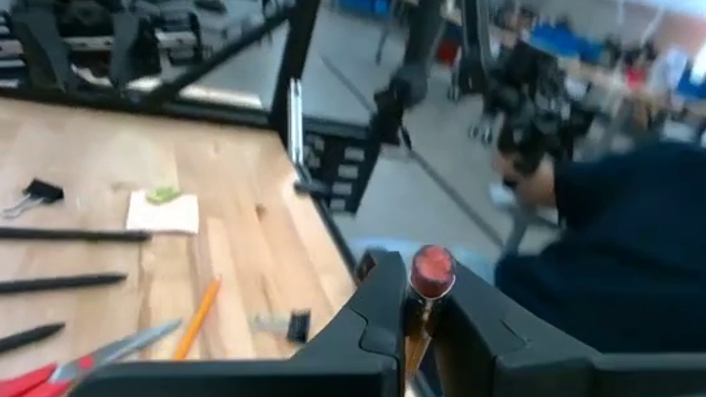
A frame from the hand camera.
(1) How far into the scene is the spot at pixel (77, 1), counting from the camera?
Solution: 14.6 inches, roughly.
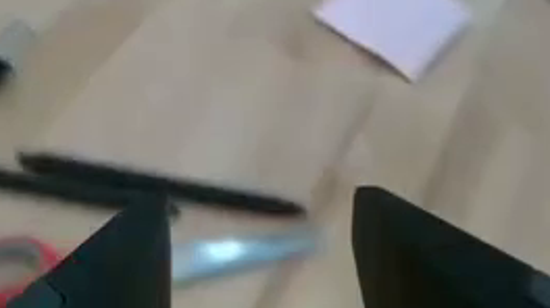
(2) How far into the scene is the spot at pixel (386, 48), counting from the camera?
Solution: 16.4 inches, roughly.
